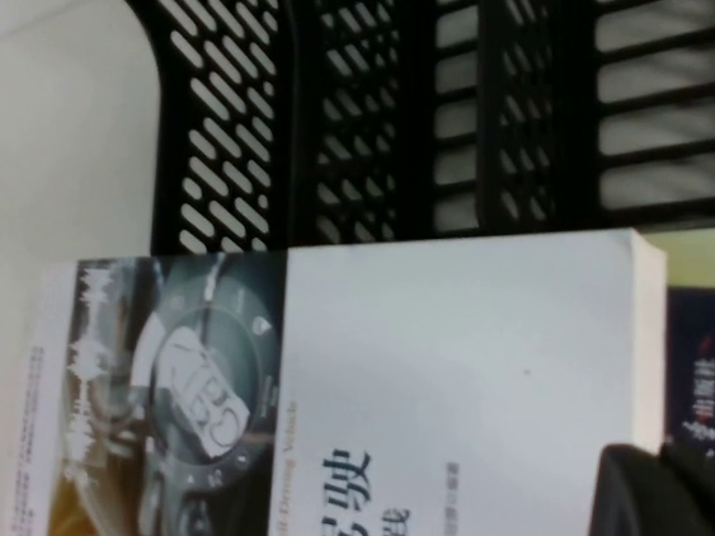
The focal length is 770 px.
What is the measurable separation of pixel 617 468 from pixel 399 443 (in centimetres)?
9.3

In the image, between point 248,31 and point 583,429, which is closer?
point 583,429

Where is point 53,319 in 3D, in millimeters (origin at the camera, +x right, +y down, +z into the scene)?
(-116, 20, 293)

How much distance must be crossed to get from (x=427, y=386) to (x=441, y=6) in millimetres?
250

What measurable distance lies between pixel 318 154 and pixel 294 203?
0.095 ft

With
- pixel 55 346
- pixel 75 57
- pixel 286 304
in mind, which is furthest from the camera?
pixel 75 57

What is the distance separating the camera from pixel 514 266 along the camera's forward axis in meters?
0.185

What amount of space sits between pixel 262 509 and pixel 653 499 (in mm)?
141

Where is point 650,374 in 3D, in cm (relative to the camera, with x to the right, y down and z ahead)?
(6.6, 2.4, 17.5)

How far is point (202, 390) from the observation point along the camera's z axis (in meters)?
0.237

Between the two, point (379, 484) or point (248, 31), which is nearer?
point (379, 484)

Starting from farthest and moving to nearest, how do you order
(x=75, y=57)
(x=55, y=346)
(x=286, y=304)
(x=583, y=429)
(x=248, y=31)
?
(x=75, y=57), (x=248, y=31), (x=55, y=346), (x=286, y=304), (x=583, y=429)

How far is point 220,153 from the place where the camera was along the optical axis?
37.4cm

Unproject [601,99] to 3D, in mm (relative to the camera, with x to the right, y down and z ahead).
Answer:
(100, -69, 323)

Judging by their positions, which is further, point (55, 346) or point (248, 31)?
point (248, 31)

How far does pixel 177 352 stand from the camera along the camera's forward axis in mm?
247

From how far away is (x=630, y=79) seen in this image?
31.8cm

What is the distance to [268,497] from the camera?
215mm

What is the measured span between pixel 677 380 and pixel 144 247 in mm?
378

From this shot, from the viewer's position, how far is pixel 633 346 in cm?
16.7

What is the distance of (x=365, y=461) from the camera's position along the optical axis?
19.9 centimetres

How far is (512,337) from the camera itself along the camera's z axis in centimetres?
18.2

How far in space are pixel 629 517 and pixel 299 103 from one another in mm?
239
